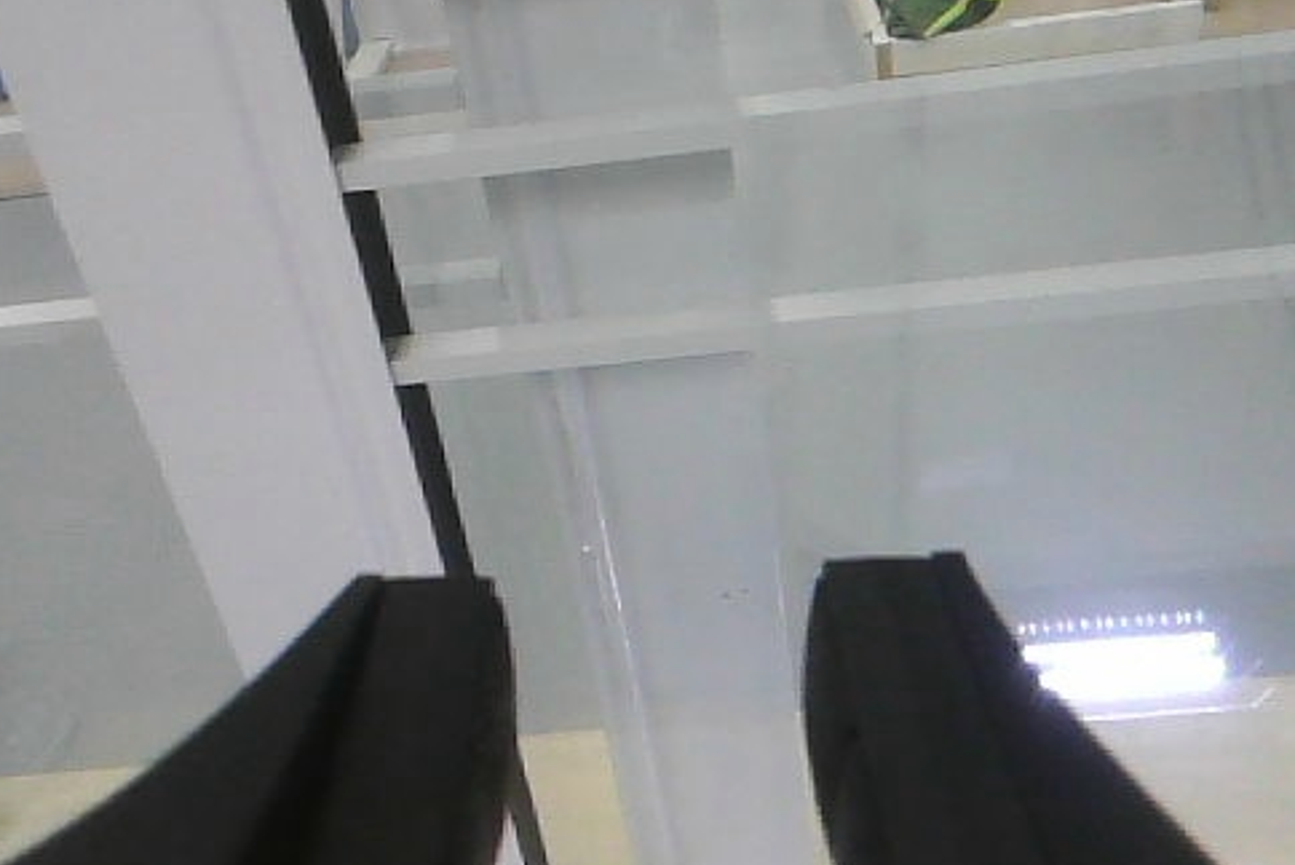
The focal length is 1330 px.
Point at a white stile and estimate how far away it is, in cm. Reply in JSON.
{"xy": [127, 129], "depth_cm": 36.3}
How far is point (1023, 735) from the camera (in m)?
0.089
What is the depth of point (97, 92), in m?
0.357
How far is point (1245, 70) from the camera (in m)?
0.357
